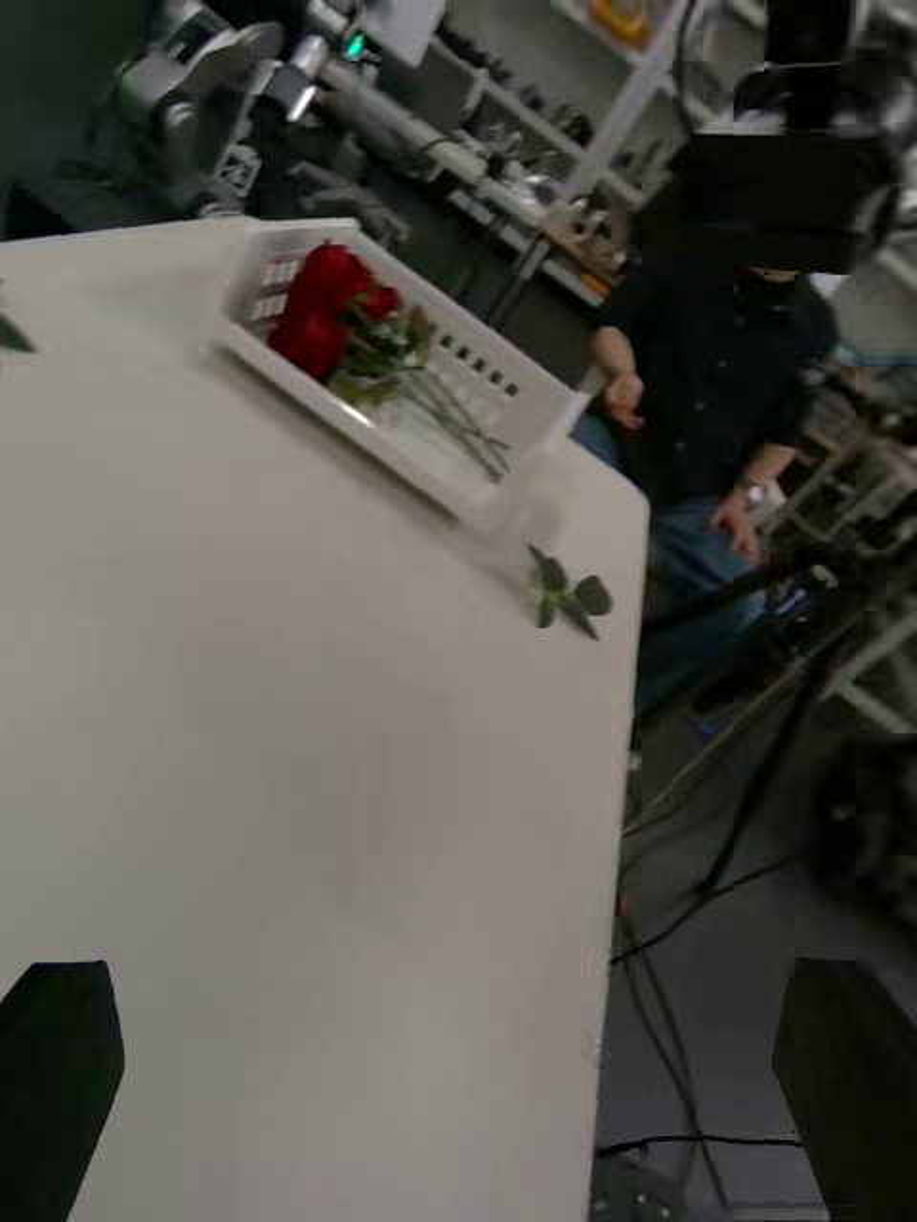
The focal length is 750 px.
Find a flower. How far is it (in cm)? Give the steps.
Position in the image: (316, 346)
Edges: (282, 317), (342, 362)
Size in pixels = √((342 - 282)² + (362 - 317)²) = 75 px
Actual size ≈ 7.5 cm
Distance from the camera = focal length · actual size / size in pixels = 750 · 7.5 / 75 = 75.0 cm
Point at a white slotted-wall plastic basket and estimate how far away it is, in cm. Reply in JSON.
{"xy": [514, 401], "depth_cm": 92.4}
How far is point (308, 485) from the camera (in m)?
0.677
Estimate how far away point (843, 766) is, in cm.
239.0
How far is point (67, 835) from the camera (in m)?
0.358
